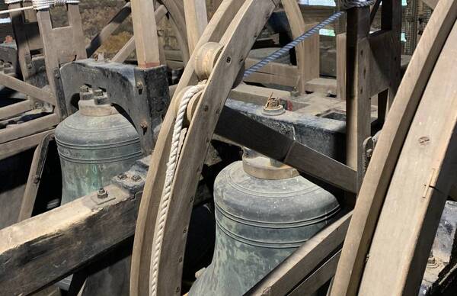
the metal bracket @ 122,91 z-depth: 123.4 in
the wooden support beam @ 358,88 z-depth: 100.7 in
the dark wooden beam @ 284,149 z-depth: 98.7 in
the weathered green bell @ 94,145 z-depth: 126.4 in
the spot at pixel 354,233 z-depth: 70.7 in
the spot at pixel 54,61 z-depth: 140.1 in
